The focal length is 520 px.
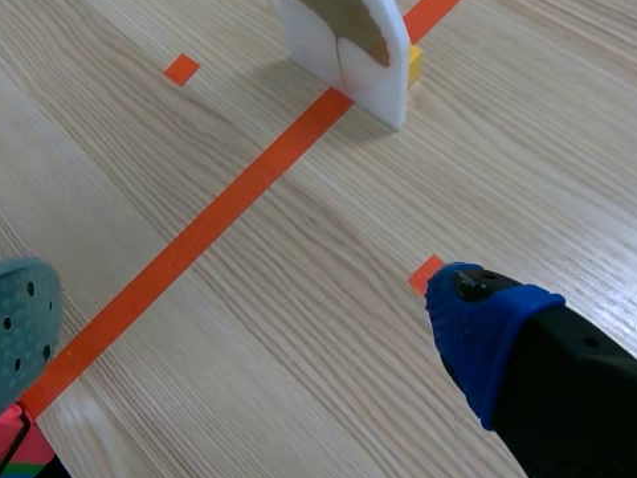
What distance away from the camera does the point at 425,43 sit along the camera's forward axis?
12.66 inches

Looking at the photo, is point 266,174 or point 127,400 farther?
point 266,174

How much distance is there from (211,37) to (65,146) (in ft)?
0.41

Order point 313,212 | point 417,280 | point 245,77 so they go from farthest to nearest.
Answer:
1. point 245,77
2. point 313,212
3. point 417,280

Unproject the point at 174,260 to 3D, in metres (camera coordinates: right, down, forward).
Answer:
(-0.085, 0.012, 0.300)

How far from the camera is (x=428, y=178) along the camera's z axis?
0.947 ft

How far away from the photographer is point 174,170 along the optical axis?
0.32m

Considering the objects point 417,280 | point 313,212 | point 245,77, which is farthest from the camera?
point 245,77

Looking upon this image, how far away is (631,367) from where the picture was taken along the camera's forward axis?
0.07 metres

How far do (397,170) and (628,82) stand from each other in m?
0.13

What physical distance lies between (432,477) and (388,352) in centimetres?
6.0

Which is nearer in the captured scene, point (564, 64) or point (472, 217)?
point (472, 217)

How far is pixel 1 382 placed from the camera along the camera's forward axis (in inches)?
3.91

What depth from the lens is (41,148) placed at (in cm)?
35.1

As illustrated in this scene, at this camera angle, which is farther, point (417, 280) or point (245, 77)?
point (245, 77)

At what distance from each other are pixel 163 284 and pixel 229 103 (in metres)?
0.12

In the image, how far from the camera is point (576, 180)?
0.27m

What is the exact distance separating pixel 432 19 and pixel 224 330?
0.23 meters

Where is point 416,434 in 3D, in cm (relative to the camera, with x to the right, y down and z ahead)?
(4.6, 9.2, 24.1)

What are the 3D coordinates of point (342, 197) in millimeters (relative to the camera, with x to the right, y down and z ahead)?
(13, -23, 294)

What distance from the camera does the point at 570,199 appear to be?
270 mm

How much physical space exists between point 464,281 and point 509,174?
19.7 cm

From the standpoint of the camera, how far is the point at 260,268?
0.944 ft
